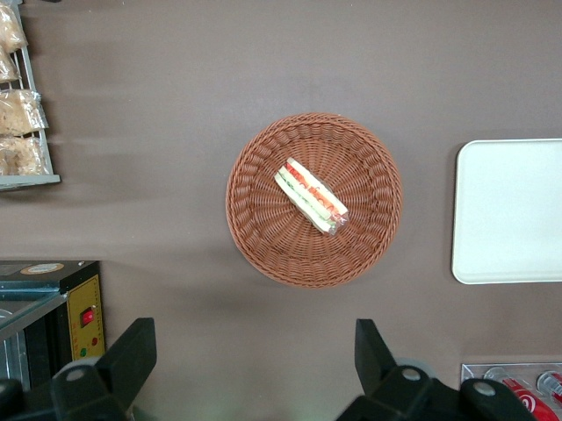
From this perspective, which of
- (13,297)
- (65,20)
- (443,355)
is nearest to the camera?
(13,297)

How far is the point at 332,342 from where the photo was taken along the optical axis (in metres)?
0.660

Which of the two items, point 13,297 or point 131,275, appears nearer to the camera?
point 13,297

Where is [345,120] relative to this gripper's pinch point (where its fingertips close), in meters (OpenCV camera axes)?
(0.111, -0.203, 0.378)

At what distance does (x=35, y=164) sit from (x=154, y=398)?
0.491 metres

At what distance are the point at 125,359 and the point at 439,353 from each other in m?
0.690

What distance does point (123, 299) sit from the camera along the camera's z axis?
2.117 feet

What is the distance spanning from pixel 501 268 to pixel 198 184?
0.588 m

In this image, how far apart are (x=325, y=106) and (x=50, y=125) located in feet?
1.595

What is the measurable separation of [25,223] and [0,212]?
4.8 cm

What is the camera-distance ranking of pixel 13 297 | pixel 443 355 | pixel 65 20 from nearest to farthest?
pixel 13 297, pixel 65 20, pixel 443 355

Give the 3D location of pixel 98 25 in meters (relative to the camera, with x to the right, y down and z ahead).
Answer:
(-0.313, -0.322, 0.575)

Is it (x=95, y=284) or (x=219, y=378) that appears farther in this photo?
(x=219, y=378)

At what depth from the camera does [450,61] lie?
1.923 feet

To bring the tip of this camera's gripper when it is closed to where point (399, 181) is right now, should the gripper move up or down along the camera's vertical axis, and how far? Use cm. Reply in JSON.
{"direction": "up", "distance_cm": 10.7}

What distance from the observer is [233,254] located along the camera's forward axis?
0.634 m

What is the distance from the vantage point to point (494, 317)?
0.655 metres

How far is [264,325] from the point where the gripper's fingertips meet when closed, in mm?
517

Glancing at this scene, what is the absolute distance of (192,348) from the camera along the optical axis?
660mm

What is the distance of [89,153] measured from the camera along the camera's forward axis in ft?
1.985

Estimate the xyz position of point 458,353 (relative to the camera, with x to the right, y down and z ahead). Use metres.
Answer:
(0.345, 0.273, 0.665)

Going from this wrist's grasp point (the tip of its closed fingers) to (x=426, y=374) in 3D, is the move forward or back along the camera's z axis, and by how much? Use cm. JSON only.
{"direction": "back", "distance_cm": 5.8}

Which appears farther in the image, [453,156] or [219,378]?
[219,378]

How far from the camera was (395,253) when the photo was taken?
63.5cm

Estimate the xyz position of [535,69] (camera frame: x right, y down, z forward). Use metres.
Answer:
(0.437, -0.253, 0.589)

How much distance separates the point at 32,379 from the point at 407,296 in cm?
63.7

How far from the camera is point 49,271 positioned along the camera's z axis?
56.5 centimetres
